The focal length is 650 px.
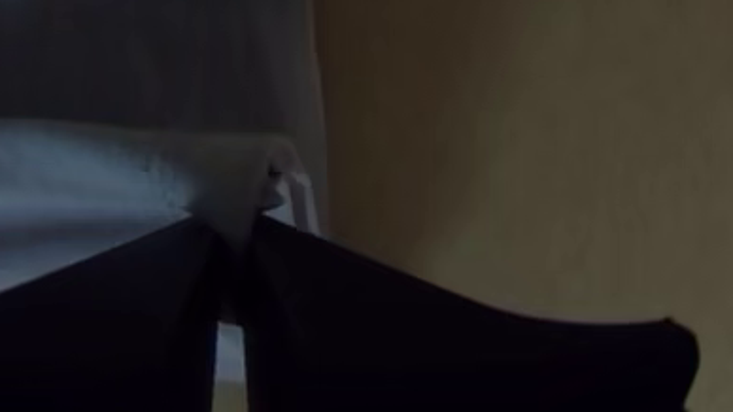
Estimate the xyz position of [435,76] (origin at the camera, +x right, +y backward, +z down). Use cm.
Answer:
(2.1, -18.9, -3.7)

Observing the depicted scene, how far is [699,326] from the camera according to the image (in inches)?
9.26

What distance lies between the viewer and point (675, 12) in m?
0.190

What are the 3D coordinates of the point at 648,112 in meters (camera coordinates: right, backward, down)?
(0.095, -0.201, -0.026)

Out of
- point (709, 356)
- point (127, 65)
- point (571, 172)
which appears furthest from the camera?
point (709, 356)

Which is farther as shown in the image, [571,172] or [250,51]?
[571,172]

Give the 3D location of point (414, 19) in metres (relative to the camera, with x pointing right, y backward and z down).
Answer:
(0.015, -0.183, -0.053)

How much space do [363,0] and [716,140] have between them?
0.445 feet

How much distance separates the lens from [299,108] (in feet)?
0.610

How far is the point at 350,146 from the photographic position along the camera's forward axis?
0.194 m

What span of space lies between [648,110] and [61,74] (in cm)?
18.8

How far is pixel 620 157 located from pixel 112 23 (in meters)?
0.166

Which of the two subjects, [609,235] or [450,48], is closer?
[450,48]

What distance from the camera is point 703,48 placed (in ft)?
0.641

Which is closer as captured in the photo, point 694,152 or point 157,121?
point 157,121

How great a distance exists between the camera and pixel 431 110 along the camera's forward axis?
19.3 centimetres

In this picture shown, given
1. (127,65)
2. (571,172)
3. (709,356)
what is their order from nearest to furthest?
1. (127,65)
2. (571,172)
3. (709,356)

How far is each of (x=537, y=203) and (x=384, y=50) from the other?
2.80 inches

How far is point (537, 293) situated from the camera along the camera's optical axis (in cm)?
21.9

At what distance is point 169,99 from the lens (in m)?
0.179

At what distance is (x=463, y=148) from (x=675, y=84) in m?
0.077

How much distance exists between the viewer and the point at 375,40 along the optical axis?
0.184 meters

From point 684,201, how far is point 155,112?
18.1 cm
